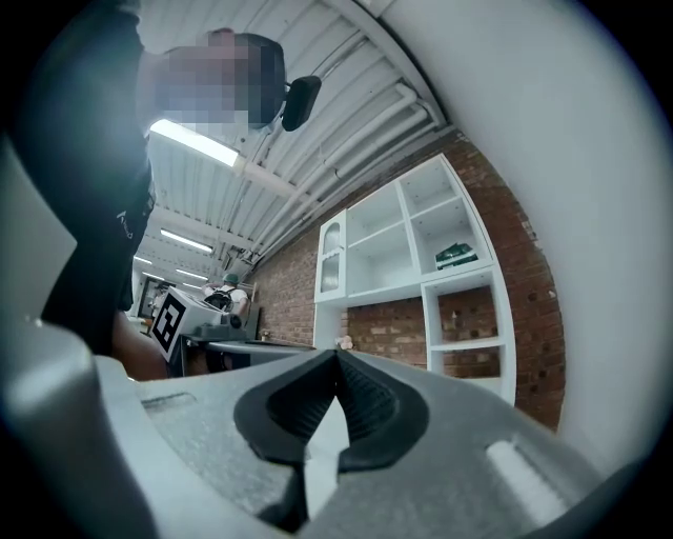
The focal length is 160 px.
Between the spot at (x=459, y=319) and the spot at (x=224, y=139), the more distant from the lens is the spot at (x=224, y=139).
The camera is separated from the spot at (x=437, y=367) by 53 centimetres.
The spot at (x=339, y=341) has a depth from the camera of 107 centimetres.
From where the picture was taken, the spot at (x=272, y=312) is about 242 centimetres away.
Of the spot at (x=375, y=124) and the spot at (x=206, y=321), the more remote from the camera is the spot at (x=375, y=124).
